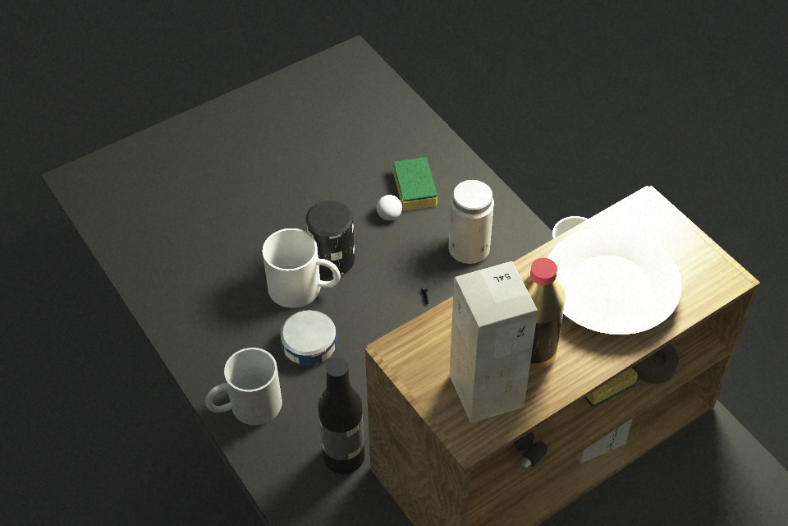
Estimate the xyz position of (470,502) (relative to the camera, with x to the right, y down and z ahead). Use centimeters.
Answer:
(9.8, 30.4, 153.8)

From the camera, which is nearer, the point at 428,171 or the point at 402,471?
the point at 402,471

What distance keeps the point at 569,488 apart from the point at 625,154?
61.68 inches

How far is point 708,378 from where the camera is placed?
1.763 meters

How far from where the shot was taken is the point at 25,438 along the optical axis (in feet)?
8.542

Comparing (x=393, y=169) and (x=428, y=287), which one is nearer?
(x=428, y=287)

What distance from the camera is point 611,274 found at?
157.5cm

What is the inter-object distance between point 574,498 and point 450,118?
5.457 feet

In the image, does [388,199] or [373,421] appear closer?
[373,421]

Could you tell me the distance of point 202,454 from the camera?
2.575 m

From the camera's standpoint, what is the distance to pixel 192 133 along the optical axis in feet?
7.130

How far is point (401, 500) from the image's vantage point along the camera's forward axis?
1.682 m

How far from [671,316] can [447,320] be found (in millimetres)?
284

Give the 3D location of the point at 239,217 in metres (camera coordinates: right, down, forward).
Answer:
(-0.262, -0.077, 2.048)

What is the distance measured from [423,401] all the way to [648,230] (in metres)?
0.408

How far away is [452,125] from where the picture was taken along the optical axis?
318.8cm

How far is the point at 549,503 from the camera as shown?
1699 millimetres

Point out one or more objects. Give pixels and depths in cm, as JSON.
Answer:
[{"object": "mug", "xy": [294, 256], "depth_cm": 195.5}, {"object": "ball", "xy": [389, 207], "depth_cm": 200.9}]
